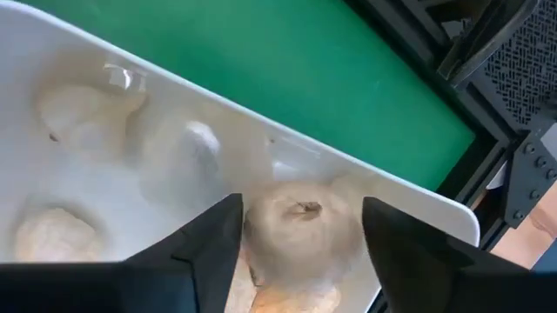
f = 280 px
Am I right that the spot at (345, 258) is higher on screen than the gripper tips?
no
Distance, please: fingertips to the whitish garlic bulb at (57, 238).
115 mm
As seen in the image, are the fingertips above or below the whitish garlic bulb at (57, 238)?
above
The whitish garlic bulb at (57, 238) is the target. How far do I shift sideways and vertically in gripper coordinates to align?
112 mm left and 24 mm down
